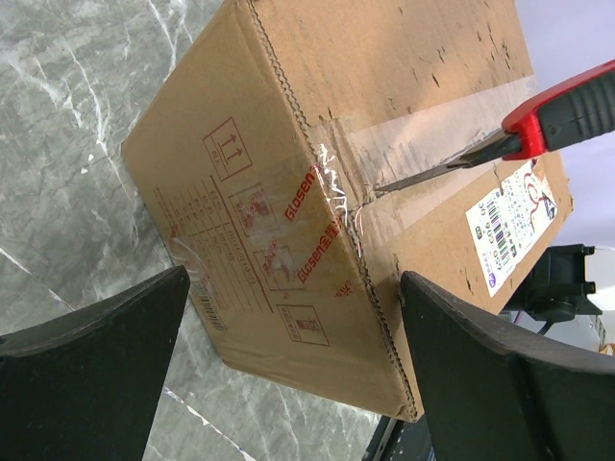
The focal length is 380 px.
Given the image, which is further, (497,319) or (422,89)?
(422,89)

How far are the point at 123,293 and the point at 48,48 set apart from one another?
23.3 centimetres

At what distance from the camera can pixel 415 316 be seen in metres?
0.125

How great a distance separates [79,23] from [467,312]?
1.035 feet

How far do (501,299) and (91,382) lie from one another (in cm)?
20.3

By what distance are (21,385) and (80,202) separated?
0.717 ft

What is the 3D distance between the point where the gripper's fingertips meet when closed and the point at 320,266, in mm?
14

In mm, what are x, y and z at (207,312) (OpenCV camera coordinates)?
(-72, 58, 272)

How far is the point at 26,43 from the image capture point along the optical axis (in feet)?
0.803

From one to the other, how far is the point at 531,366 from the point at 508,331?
2.6cm

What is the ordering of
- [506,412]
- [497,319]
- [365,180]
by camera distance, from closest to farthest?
[506,412] → [497,319] → [365,180]

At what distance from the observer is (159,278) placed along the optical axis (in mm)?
129

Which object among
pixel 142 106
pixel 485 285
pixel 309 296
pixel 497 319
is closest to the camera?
pixel 497 319

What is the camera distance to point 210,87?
157 mm

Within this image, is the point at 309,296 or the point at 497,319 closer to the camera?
the point at 497,319

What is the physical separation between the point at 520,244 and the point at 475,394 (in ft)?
0.603

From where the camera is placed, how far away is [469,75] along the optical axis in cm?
21.5

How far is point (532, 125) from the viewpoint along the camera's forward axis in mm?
106

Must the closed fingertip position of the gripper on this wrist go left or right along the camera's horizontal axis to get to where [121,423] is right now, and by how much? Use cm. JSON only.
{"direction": "left", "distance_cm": 4.3}

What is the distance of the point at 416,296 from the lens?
0.124m

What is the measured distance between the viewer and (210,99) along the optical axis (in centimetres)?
16.0

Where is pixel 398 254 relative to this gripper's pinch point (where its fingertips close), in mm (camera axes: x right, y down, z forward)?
(44, -9, 5)

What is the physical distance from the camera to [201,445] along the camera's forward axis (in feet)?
0.914

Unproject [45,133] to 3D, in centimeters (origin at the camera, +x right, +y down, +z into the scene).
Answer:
(-17.1, -6.6, 24.4)

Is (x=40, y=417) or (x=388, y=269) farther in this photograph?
(x=388, y=269)

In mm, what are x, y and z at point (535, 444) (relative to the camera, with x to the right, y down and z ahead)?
(39, 36, 63)

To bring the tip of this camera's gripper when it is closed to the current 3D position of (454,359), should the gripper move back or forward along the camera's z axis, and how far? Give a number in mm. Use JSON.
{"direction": "back", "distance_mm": 57}
